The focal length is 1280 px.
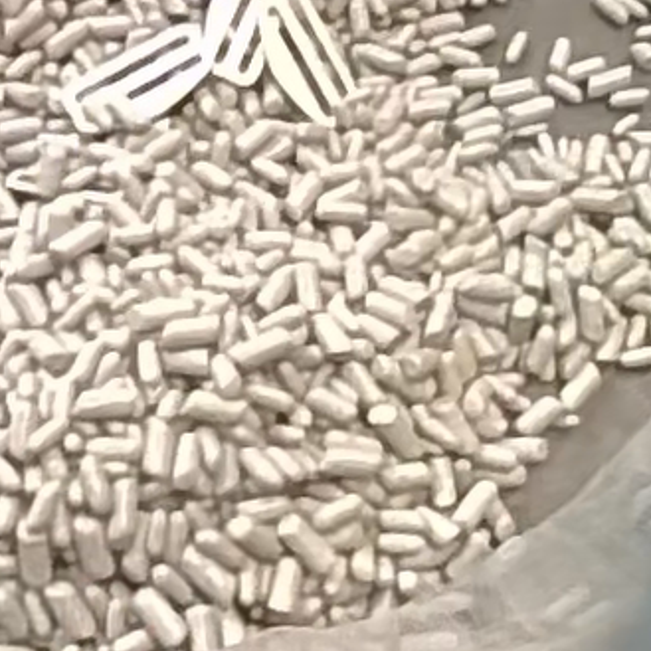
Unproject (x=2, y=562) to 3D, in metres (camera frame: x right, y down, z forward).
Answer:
(-0.101, 0.074, 0.428)

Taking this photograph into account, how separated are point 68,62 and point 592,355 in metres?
0.237

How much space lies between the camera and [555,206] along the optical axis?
1.645 feet

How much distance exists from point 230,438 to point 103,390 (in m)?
0.045

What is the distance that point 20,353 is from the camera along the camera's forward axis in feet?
1.528

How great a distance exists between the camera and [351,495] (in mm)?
445

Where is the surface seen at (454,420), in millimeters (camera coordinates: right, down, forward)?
(46, 34, 463)

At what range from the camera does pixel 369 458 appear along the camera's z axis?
44.9 cm

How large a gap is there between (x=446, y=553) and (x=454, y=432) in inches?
1.64

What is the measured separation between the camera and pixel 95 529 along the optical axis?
42.1 cm

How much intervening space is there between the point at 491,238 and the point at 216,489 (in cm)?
14.6

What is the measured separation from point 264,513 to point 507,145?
7.29 inches

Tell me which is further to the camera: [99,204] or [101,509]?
[99,204]

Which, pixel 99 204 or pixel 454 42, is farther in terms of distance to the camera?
pixel 454 42

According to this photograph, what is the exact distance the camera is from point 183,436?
433 mm

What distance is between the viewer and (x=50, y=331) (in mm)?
464

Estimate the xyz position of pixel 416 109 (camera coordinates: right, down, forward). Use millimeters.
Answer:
(38, -89, 527)

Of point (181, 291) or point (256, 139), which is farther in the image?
point (256, 139)

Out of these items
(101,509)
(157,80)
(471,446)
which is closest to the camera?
(101,509)

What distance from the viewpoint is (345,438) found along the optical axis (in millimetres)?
449

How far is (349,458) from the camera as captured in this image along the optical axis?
0.448m

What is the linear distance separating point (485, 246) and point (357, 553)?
0.129 m

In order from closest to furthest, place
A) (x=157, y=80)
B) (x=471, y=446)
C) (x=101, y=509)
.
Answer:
(x=101, y=509)
(x=471, y=446)
(x=157, y=80)
